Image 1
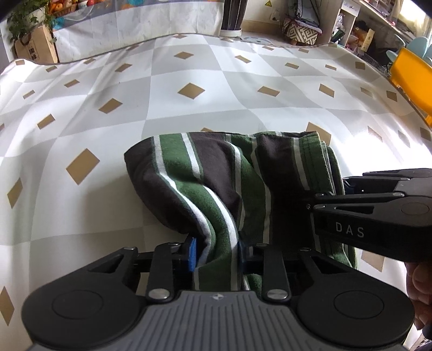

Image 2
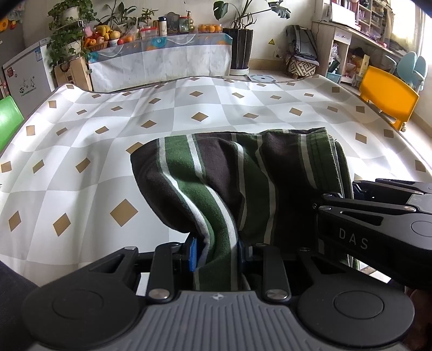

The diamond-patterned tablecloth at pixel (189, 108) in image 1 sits 0.337 metres from the camera.
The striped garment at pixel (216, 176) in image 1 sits 0.163 metres from the camera.
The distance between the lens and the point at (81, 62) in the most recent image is 1.089 metres.
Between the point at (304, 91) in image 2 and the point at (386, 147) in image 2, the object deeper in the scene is the point at (304, 91) in image 2.
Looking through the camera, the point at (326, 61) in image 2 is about 1.548 metres away.
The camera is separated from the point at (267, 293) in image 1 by 0.061 metres.
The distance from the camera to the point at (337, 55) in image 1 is 0.603 metres.
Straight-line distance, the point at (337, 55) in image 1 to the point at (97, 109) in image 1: 0.896 metres.
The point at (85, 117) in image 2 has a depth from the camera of 0.636 metres.
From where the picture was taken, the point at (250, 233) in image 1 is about 0.159 metres away.
